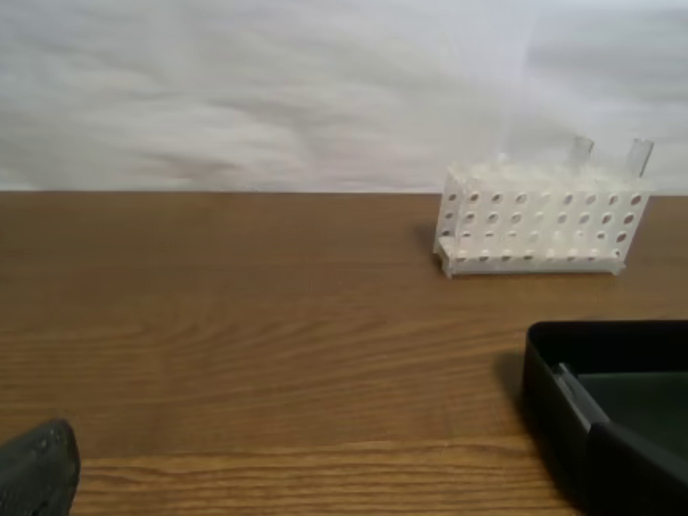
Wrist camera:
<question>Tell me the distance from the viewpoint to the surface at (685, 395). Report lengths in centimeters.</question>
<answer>36.2 centimeters, roughly.</answer>
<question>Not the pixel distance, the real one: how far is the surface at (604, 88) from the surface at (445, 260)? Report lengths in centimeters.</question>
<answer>I get 31.8 centimeters.</answer>
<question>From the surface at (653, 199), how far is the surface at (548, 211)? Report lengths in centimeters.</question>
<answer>Around 30.4 centimeters, point to point.</answer>
